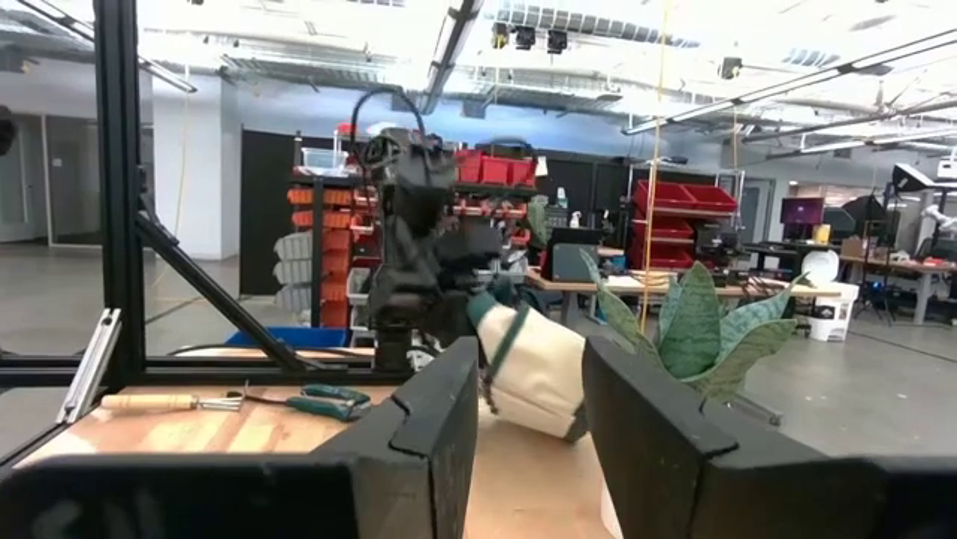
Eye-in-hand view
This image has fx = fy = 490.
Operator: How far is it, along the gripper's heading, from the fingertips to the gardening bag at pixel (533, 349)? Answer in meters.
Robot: 0.313 meters.
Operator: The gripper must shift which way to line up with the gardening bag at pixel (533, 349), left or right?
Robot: Right.
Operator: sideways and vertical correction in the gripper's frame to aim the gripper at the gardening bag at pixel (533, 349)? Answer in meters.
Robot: Right by 0.040 meters; down by 0.176 meters.
